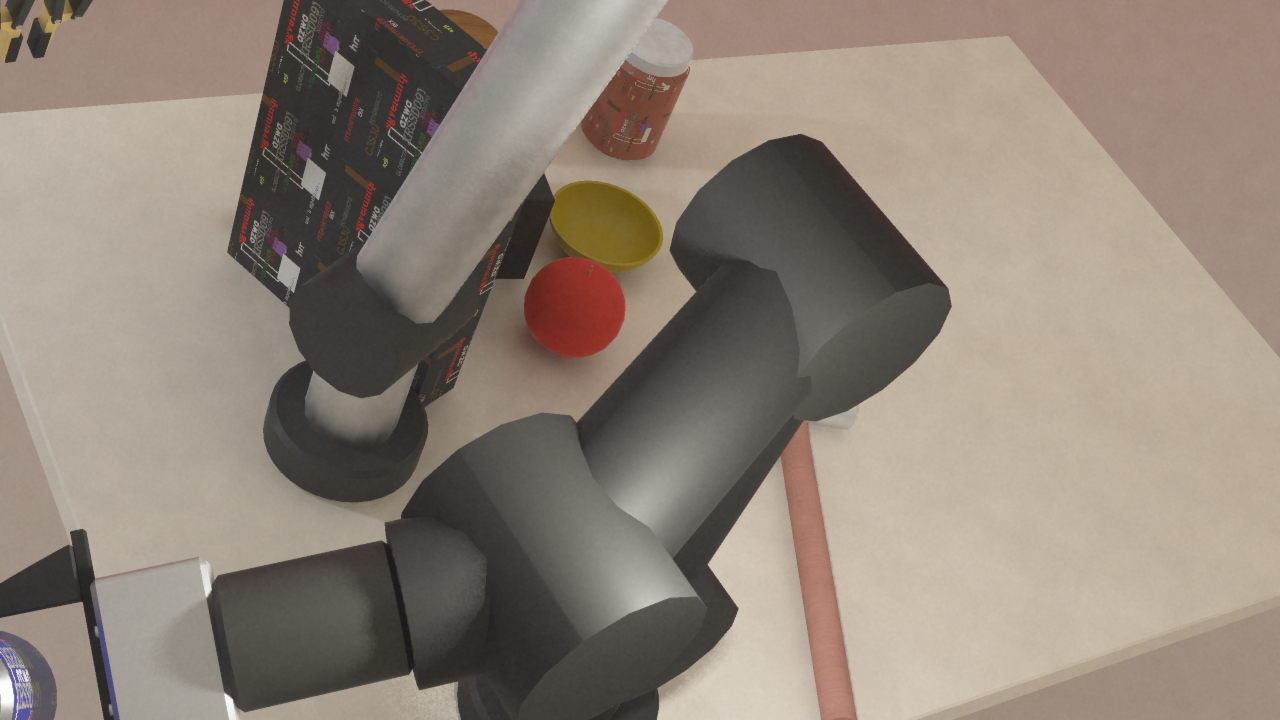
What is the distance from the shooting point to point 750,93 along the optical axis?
174.0 centimetres

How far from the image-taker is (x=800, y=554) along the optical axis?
1.338 m

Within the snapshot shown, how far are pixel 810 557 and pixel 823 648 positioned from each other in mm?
80

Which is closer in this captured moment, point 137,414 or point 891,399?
point 137,414

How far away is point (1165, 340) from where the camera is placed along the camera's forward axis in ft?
5.548

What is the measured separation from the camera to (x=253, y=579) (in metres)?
0.781

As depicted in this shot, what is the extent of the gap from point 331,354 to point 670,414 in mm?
406

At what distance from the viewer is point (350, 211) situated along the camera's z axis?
1.261 metres

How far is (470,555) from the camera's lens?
0.781 m

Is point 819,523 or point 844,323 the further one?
point 819,523

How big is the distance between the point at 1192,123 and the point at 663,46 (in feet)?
8.221

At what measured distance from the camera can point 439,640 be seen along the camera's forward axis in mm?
775

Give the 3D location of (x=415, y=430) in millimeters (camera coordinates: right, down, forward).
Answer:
(-161, 51, 1273)

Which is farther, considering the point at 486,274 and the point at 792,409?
the point at 486,274

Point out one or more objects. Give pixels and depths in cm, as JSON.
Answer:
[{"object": "hammer", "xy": [818, 573], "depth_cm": 132.0}, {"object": "jar", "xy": [641, 95], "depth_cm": 154.6}]

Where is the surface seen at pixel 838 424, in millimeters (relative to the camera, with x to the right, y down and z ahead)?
(162, 53, 1452)

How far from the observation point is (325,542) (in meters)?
1.226

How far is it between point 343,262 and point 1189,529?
0.787 meters
